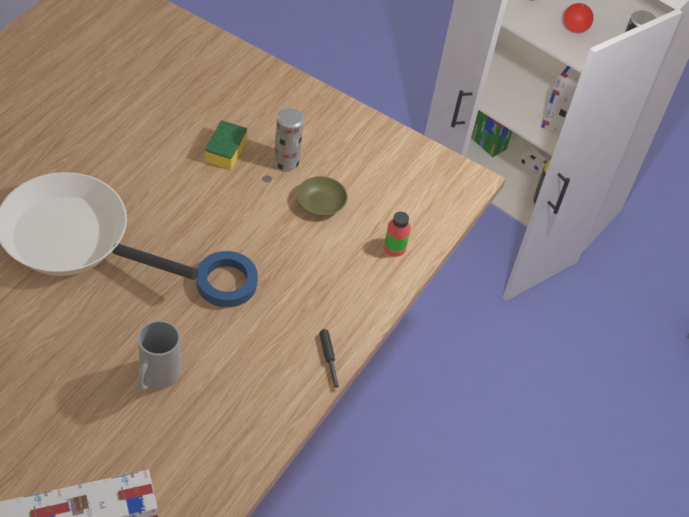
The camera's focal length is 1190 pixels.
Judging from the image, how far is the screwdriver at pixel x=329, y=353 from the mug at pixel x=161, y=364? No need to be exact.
0.3 meters
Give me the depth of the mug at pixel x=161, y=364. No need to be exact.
2.0 meters
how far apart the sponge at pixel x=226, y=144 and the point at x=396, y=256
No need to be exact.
0.4 meters
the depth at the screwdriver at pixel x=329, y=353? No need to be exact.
2.1 meters
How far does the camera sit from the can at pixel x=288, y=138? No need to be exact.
2.3 meters
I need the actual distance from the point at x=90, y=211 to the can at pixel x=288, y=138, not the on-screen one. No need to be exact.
0.4 meters
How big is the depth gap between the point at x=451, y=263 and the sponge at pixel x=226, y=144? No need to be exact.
0.9 meters
